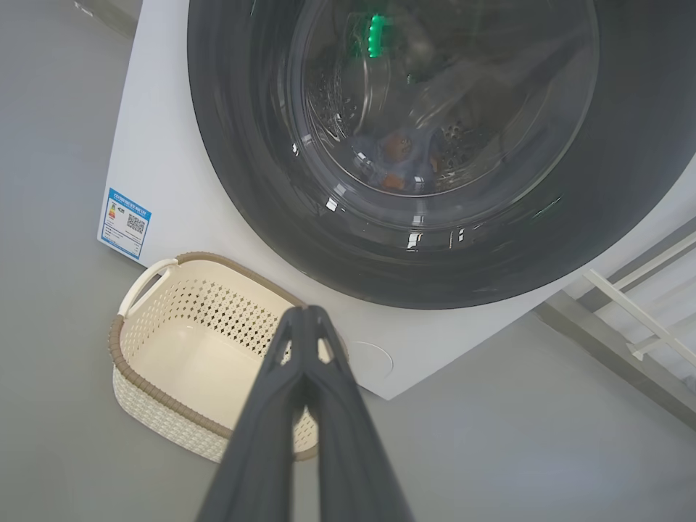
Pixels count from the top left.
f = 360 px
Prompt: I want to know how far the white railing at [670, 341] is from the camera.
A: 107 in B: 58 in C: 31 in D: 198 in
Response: B

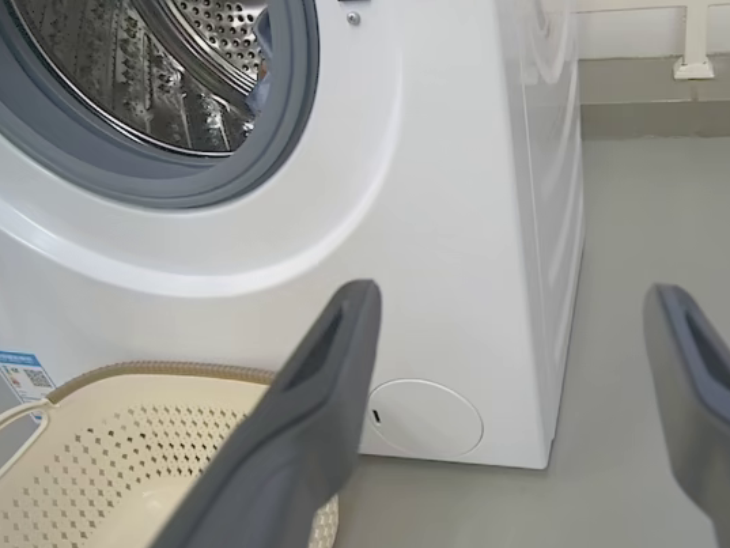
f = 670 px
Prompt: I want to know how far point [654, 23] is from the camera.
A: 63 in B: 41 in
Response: B

